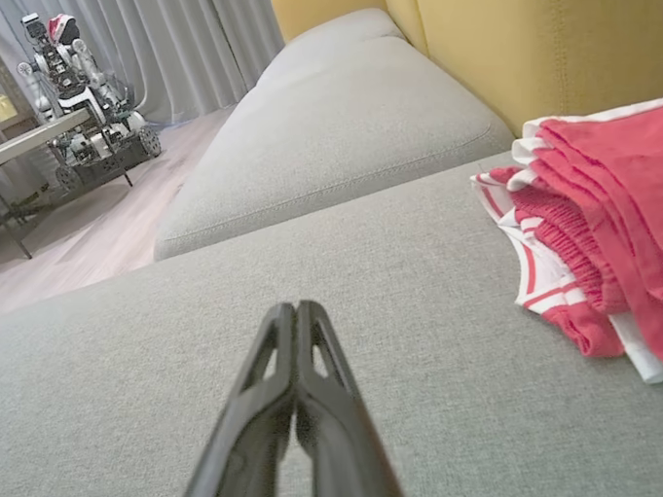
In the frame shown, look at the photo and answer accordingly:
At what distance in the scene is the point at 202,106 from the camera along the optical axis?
3.265 meters

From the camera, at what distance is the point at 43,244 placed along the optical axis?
6.570ft

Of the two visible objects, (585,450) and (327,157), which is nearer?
(585,450)

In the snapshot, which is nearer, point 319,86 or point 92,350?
point 92,350

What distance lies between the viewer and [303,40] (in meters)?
1.915

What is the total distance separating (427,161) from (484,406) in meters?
0.437

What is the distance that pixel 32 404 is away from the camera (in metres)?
0.354

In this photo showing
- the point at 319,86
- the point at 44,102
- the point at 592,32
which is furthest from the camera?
the point at 44,102

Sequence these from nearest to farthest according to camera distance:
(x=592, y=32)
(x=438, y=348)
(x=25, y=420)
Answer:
(x=438, y=348), (x=25, y=420), (x=592, y=32)

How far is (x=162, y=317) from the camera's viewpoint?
0.395 m

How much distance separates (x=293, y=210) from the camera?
638mm

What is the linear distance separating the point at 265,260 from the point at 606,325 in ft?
0.864

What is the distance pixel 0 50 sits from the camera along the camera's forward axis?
8.999 ft

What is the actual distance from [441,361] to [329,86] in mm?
804

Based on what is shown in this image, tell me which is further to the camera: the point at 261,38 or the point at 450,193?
the point at 261,38

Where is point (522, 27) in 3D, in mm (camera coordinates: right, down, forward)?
(210, -245, 541)

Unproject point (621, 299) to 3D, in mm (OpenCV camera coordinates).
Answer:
(126, 22, 220)

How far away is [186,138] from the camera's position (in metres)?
2.793

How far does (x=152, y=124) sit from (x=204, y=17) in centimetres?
85.9

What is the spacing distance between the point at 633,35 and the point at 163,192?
188.0 cm

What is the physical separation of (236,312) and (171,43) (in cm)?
320.2

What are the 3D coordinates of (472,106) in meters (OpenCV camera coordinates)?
(0.200, -0.203, 0.697)

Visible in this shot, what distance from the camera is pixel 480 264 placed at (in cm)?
31.5
